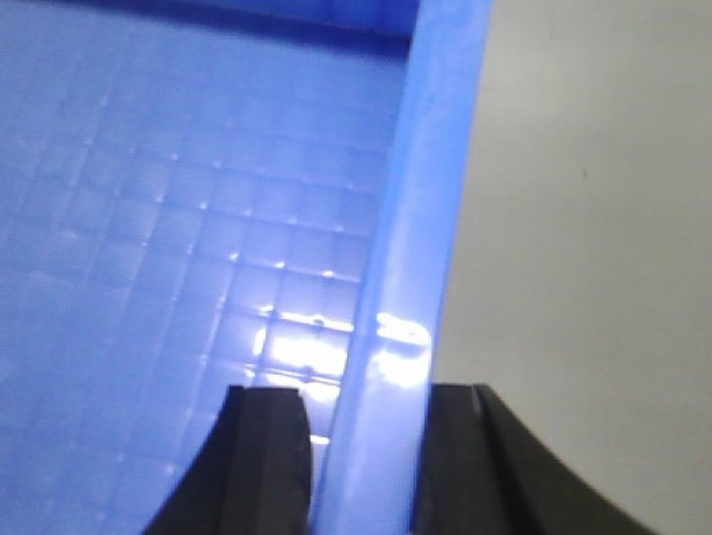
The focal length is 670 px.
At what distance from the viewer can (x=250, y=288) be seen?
0.891 ft

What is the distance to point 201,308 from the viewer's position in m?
0.264

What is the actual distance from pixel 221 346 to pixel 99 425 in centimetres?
5.5

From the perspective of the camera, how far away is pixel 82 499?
0.250 m

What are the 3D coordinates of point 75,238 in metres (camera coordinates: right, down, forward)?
(-0.120, -0.013, 0.286)

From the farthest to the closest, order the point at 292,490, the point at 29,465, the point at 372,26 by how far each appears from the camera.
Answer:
the point at 372,26 > the point at 29,465 > the point at 292,490

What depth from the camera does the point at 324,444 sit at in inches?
11.62

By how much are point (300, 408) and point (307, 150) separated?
8.49 inches

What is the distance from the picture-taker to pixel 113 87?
0.322 meters

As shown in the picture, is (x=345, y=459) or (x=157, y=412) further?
(x=157, y=412)

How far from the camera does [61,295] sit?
28.3cm

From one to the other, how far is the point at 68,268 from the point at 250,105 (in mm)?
106

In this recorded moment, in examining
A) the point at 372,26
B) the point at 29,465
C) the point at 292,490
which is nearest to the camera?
the point at 292,490

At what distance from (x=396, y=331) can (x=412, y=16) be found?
0.243 m

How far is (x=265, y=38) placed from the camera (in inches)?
12.93

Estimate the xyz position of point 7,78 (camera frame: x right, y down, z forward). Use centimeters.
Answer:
(-17.1, -9.3, 32.5)

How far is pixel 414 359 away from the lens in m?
0.118

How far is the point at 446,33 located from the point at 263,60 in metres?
0.159

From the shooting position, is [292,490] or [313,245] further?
[313,245]

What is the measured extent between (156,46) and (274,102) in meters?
0.068

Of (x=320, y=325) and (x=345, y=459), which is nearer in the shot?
(x=345, y=459)

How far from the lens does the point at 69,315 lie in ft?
0.920

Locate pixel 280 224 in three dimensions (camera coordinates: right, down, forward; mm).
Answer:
(-34, -19, 294)
